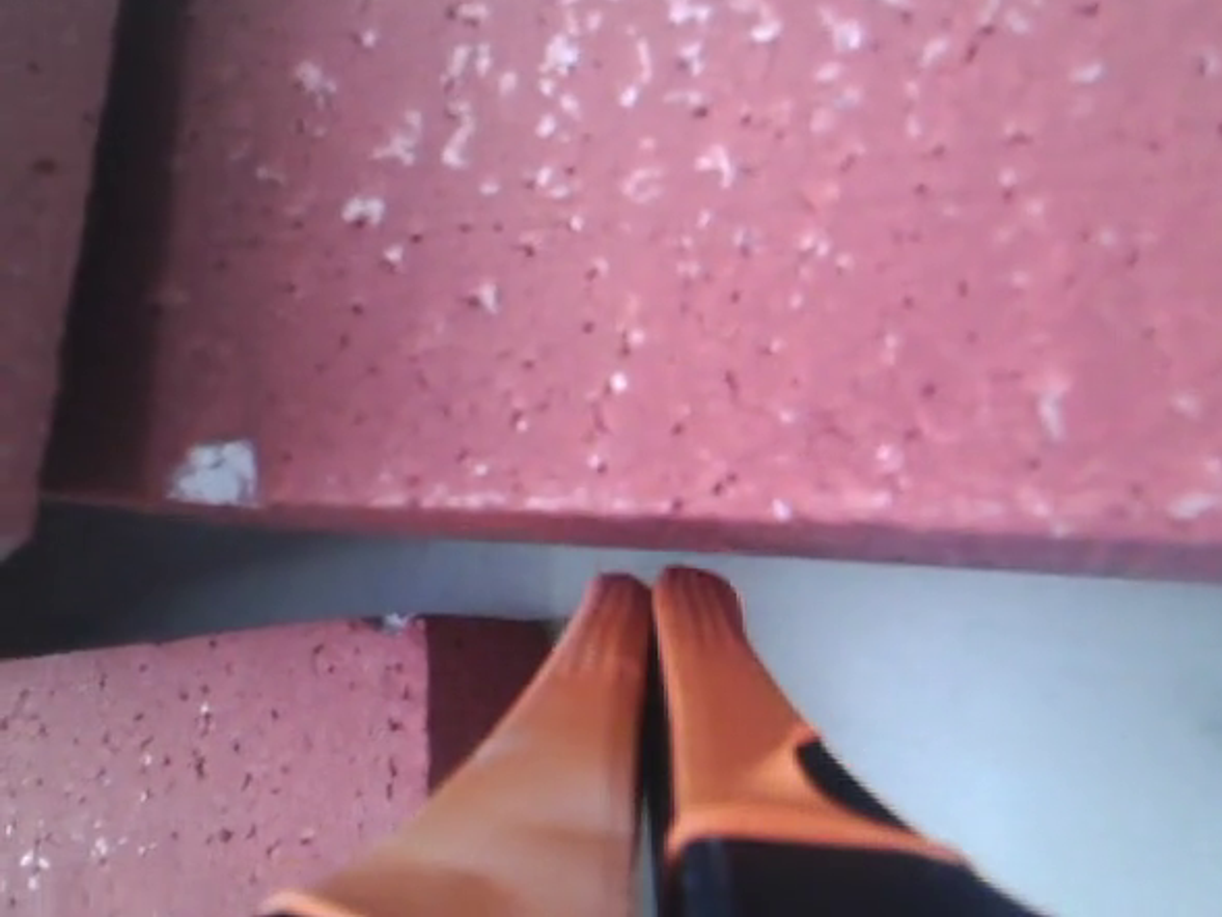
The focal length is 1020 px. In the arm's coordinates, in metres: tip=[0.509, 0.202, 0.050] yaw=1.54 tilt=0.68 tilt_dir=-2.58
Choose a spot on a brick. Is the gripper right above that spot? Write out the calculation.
Brick: pixel (957, 206)
Going straight down, the gripper lands at: (806, 624)
Gap right in the image ≈ 0.039 m
Gap up in the image ≈ 0.041 m
Image right, in the arm's axes = (cos(yaw), sin(yaw)) = (cos(1.54), sin(1.54)) = (0.031, 1.000)
Image up, in the arm's axes = (-sin(yaw), cos(yaw)) = (-1.000, 0.031)
Move = gap right × image right + gap up × image up = 0.039 × (0.031, 1.000) + 0.041 × (-1.000, 0.031) = (-0.040, 0.040) m
Goal = tip + move = (0.509, 0.202) + (-0.040, 0.040) = (0.469, 0.242) m
Length of the move = √((-0.040)² + 0.040²) = 0.057 m
Lined up (within 0.02 m)? 0.057 ≥ 0.02, so no
